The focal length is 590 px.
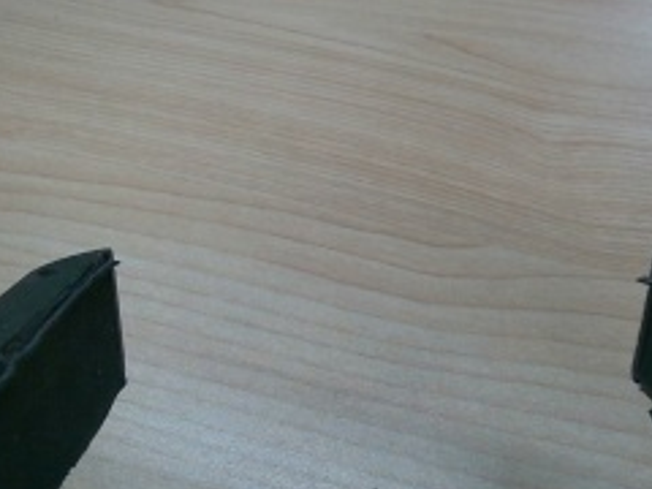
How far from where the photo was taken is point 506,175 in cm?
17.9

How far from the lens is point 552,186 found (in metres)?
0.176

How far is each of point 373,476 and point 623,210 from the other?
10.5 cm

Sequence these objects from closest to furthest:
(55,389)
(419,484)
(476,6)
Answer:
(55,389) < (419,484) < (476,6)

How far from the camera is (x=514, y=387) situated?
0.453 feet

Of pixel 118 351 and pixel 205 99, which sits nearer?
pixel 118 351

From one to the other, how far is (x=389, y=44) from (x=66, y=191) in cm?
12.6

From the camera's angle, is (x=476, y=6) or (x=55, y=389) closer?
(x=55, y=389)

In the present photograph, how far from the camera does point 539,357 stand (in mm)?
142

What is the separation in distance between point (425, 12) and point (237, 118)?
9.3 cm

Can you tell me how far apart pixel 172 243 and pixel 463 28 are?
14.0 centimetres

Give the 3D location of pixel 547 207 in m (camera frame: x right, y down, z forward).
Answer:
(0.064, -0.011, 0.170)

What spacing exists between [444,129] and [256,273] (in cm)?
8.0

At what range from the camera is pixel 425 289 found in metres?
0.155

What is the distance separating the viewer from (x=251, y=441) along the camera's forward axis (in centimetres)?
13.2

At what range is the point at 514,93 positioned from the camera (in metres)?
0.201

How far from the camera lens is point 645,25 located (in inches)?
8.82

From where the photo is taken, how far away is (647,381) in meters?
0.089

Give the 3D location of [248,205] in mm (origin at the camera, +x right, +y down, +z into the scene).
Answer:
(-23, -12, 174)

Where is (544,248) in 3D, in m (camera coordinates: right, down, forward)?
(0.060, 0.001, 0.162)

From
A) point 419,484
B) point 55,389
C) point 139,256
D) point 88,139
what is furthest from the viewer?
point 88,139

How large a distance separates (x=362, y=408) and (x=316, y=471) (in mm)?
17

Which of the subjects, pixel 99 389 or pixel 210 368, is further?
pixel 210 368
